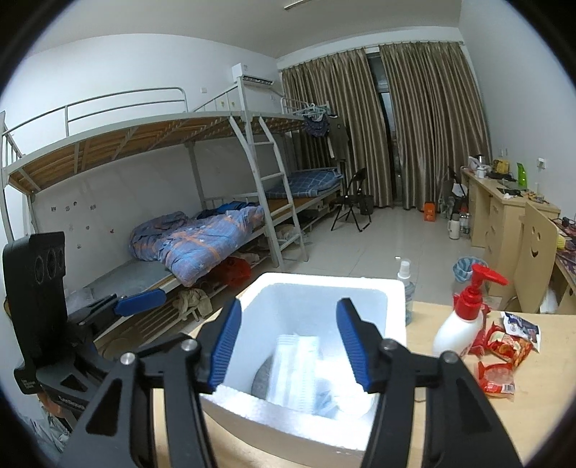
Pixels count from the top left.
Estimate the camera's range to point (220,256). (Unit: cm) ~139.4 cm
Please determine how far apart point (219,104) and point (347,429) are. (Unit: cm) ~322.1 cm
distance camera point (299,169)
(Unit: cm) ~389.9 cm
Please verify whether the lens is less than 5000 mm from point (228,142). yes
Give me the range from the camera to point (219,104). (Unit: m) ~2.426 m
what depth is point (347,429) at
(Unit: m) ~0.090 m
